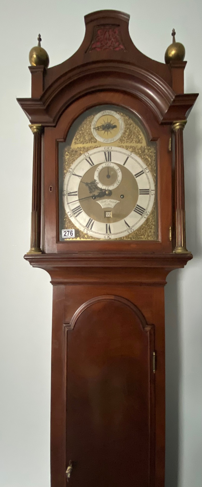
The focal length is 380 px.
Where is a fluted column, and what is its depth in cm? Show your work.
Position in the image: (179, 189)
Opposite edges: (179, 121), (180, 253)
Apparent size = sqrt((180 - 179)^2 + (253 - 121)^2) = 132 px
True size: about 41.9 cm
Distance = focal length * true size / apparent size = 380 * 41.9 / 132 = 120.6 cm
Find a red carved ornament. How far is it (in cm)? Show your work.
Position in the image: (107, 39)
Opposite edges: (92, 41), (120, 38)
Apparent size = sqrt((120 - 92)^2 + (41 - 38)^2) = 28 px
True size: about 9.1 cm
Distance = focal length * true size / apparent size = 380 * 9.1 / 28 = 123.5 cm
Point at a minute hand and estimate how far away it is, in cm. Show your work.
Position in the image: (86, 197)
Opposite edges: (68, 202), (105, 193)
Apparent size = sqrt((105 - 68)^2 + (202 - 193)^2) = 38 px
True size: about 12.5 cm
Distance = focal length * true size / apparent size = 380 * 12.5 / 38 = 125.0 cm
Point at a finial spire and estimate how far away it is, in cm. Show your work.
Position in the image: (175, 50)
Opposite edges: (173, 60), (174, 29)
Apparent size = sqrt((174 - 173)^2 + (60 - 29)^2) = 31 px
True size: about 10.1 cm
Distance = focal length * true size / apparent size = 380 * 10.1 / 31 = 123.8 cm
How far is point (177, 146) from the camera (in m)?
1.206
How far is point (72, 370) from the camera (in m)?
1.220
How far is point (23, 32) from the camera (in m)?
1.547
